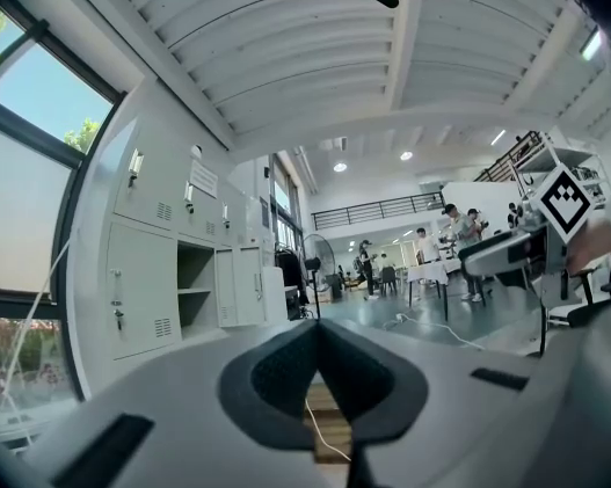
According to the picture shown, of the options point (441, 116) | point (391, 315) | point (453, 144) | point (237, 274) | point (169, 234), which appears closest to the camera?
point (169, 234)

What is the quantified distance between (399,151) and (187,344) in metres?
7.25

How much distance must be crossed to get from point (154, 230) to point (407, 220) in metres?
6.01

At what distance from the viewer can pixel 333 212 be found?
19.364 ft

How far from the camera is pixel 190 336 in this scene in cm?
64.4

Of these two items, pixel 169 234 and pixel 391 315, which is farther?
pixel 391 315

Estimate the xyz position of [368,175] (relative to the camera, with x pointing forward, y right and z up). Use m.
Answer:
(5.803, 2.254, 2.475)

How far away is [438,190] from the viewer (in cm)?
525.0

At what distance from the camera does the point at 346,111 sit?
155.1 centimetres

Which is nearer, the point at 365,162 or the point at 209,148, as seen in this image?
the point at 209,148

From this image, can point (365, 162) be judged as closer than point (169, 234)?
No

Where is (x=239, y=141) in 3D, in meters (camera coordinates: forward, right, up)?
(1.821, -0.796, 1.198)

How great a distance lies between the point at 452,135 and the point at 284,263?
687.4 cm

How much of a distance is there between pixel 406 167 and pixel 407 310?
16.957 ft

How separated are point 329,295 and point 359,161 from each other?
15.721ft

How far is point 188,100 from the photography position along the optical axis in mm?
1097

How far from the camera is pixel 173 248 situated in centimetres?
63.6

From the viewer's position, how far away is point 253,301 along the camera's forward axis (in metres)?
0.88

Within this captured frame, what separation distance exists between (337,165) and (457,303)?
17.919 feet

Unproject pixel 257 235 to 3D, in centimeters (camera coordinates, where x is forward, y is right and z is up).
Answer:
(152.0, -42.1, 7.0)

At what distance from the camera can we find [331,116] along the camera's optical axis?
5.197 feet

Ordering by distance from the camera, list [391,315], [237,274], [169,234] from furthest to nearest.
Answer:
1. [391,315]
2. [237,274]
3. [169,234]

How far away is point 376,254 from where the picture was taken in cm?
449.5
